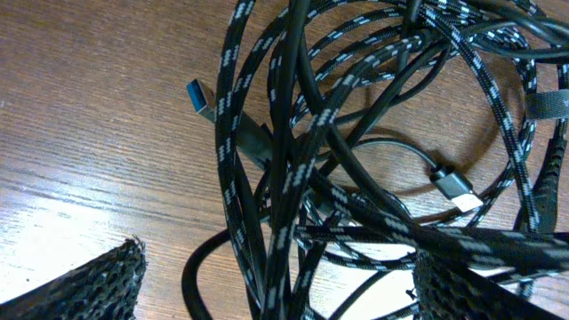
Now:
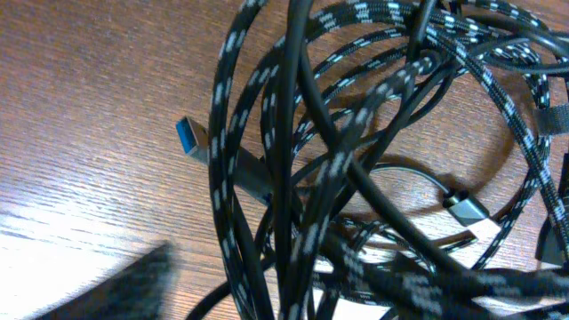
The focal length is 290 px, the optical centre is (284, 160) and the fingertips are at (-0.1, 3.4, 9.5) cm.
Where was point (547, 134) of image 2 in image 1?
[533, 119]
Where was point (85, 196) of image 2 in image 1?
[104, 156]
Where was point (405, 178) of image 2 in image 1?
[395, 153]
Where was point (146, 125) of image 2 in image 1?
[160, 87]
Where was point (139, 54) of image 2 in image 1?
[153, 16]
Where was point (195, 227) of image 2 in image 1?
[207, 186]
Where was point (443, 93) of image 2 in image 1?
[435, 74]
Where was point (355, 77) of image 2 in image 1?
[352, 53]
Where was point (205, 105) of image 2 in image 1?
[216, 66]
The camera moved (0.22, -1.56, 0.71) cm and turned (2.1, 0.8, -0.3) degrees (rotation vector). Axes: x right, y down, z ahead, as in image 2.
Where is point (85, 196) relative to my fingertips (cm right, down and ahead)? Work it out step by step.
In image 1: (104, 156)
Lens distortion: small
Corrected for the turn = (104, 156) rotated by (-2.1, -0.8, 0.3) degrees = (98, 166)
Disparity in y = 166 − 196 = -30 px
Pixels from centre = 166 − 160 = 6 px
Depth = (focal length × move down − pixels from centre × move ahead) ÷ disparity = (290 × (-1.56) − 6 × 0.71) ÷ (-30) = (-452.4 − 4.26) ÷ (-30) = -456.66 ÷ (-30) = 15.2 cm
Right of the camera ≈ -10.6 cm
Down from the camera ≈ 1.9 cm
Offset = (right, down, depth) − fingertips = (-10.6, 1.9, 15.2) − (-0.1, 3.4, 9.5) = (-10.5, -1.5, 5.7) cm
Between the fingers? no
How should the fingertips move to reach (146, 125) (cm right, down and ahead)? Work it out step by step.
In image 1: (160, 87)
Lens distortion: small
Corrected for the turn = (160, 87) rotated by (-2.1, -0.8, 0.3) degrees = (157, 97)
Disparity in y = 97 − 125 = -28 px
Pixels from centre = 97 − 160 = -63 px
Depth = (focal length × move down − pixels from centre × move ahead) ÷ disparity = (290 × (-1.56) − (-63) × 0.71) ÷ (-28) = (-452.4 − (-44.73)) ÷ (-28) = -407.67 ÷ (-28) = 14.6 cm
Right of the camera = (x − centre x) × depth ÷ focal length = (146 − 284) × 14.6 ÷ 290 = -6.9 cm
Down from the camera = (y − centre y) × depth ÷ focal length = (125 − 160) × 14.6 ÷ 290 = -1.8 cm
Offset = (right, down, depth) − fingertips = (-6.9, -1.8, 14.6) − (-0.1, 3.4, 9.5) = (-6.8, -5.2, 5.1) cm
Between the fingers? no
